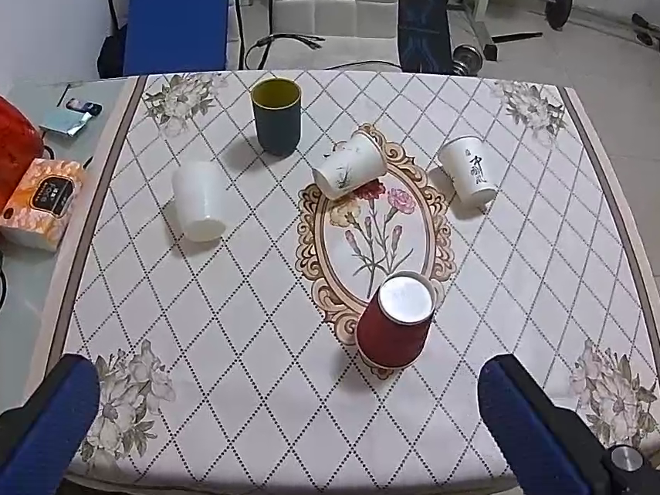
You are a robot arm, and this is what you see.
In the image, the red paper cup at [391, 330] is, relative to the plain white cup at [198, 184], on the right.
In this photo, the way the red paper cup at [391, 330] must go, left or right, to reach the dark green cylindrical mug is left.
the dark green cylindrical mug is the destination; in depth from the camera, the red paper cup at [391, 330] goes farther
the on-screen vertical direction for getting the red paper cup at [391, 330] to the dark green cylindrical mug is up
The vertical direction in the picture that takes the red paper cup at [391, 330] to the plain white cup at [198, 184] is up.
